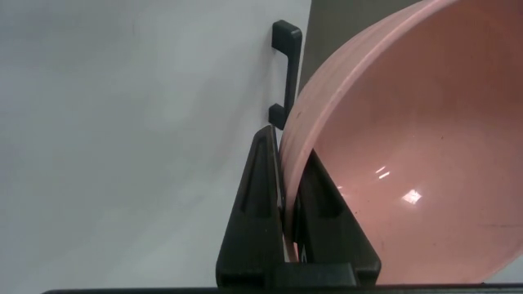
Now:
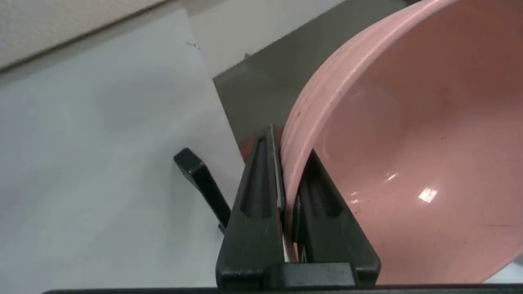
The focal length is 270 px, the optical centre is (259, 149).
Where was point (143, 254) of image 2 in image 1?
[228, 112]
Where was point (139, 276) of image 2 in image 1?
[217, 133]
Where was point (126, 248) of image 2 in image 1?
[223, 100]
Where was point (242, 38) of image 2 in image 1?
out of view
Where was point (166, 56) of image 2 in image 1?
out of view
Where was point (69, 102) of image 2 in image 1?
out of view
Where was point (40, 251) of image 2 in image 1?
[188, 68]
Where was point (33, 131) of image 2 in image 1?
out of view
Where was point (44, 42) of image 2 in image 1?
out of view
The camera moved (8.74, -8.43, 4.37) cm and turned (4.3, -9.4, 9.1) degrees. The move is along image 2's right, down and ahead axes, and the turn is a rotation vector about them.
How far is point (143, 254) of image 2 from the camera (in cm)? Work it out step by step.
Match in image 1: (228, 112)
Lens distortion: small
With the camera's turn undone = (228, 112) rotated by (-4.3, 9.4, -9.1) degrees = (269, 134)
Parallax in x = 269 - 143 = 126 px
Pixels from centre = 269 - 259 = 10 px
Depth = (focal length × move right - pixels from centre × move ahead) / parallax = (270 × 8.74 - 10 × 4.37) / 126 = (2359.8 - 43.7) / 126 = 2316.1 / 126 = 18.4 cm
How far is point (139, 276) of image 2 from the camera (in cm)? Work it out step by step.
Match in image 1: (217, 133)
Lens distortion: small
With the camera's turn undone = (217, 133) rotated by (-4.3, 9.4, -9.1) degrees = (261, 157)
Parallax in x = 261 - 139 = 122 px
Pixels from centre = 261 - 259 = 2 px
Depth = (focal length × move right - pixels from centre × move ahead) / parallax = (270 × 8.74 - 2 × 4.37) / 122 = (2359.8 - 8.74) / 122 = 2351.06 / 122 = 19.3 cm
